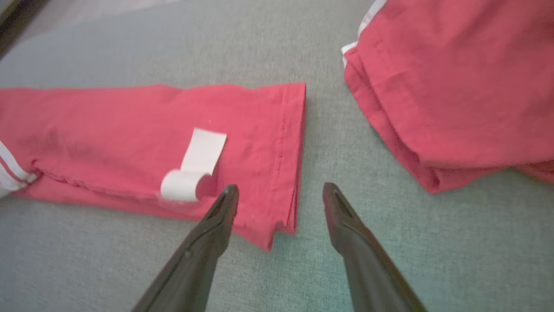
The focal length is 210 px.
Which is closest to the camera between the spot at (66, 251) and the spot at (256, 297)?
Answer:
The spot at (256, 297).
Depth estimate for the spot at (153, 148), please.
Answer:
16.9 cm.
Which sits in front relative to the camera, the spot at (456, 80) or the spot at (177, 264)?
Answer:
The spot at (177, 264).
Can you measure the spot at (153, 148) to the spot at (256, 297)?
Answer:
13.6 cm.
